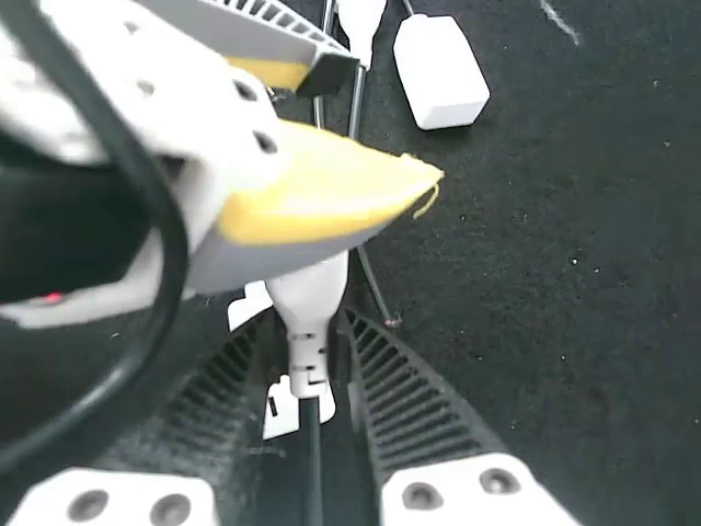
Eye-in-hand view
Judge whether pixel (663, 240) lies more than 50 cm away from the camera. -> no
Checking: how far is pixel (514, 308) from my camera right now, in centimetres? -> 21.4 cm
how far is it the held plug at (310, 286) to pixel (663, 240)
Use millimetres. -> 199 mm
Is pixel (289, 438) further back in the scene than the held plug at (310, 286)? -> yes
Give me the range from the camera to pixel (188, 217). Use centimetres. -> 7.0 cm
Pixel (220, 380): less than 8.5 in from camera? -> yes
